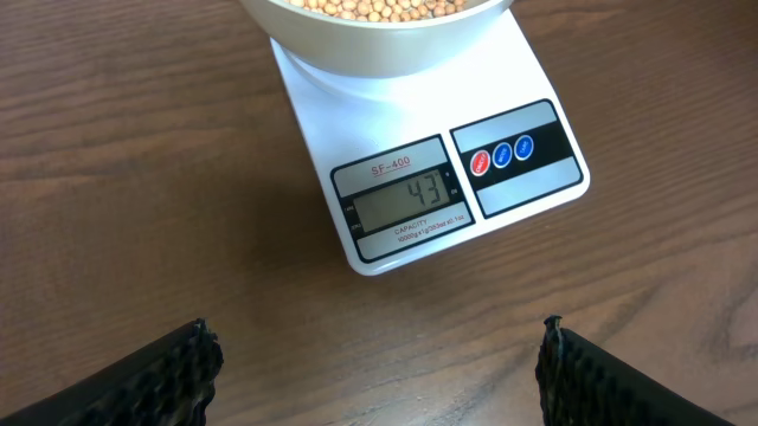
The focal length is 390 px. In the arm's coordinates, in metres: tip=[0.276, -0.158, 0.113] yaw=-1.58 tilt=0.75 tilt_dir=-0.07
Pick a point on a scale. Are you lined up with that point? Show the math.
Scale: pixel (445, 154)
Spot straight below the gripper: (365, 339)
Gap right in the picture ≈ 0.043 m
Gap up in the picture ≈ 0.102 m
Picture right, in the arm's axes = (cos(yaw), sin(yaw)) = (cos(-1.58), sin(-1.58)) = (-0.009, -1.000)
Picture up, in the arm's axes = (-sin(yaw), cos(yaw)) = (1.000, -0.009)
Move = gap right · picture right + gap up · picture up = 0.043 · (-0.009, -1.000) + 0.102 · (1.000, -0.009) = (0.102, -0.044) m
New position = tip + move = (0.276, -0.158) + (0.102, -0.044) = (0.378, -0.202) m
Length of the move = √(0.102² + (-0.044)²) = 0.111 m
Lined up (within 0.02 m)? 0.111 ≥ 0.02, so no
